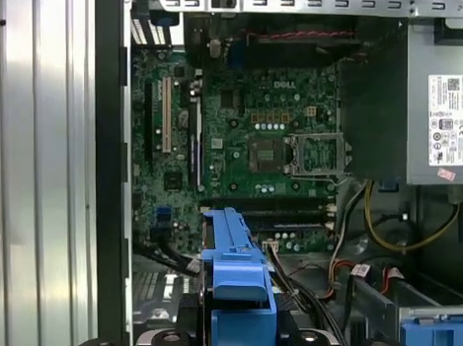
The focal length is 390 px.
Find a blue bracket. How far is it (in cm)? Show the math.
Location: (244, 313)
Edges: (213, 303), (273, 298)
Span in pixels = sqrt((273 - 213)^2 + (303 - 298)^2) = 60 px
Real span ≈ 2.0 cm
Distance = focal length * real span / span in pixels = 390 * 2.0 / 60 = 13.0 cm
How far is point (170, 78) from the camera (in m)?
0.455
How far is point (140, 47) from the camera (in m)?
0.456
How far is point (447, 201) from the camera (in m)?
0.427
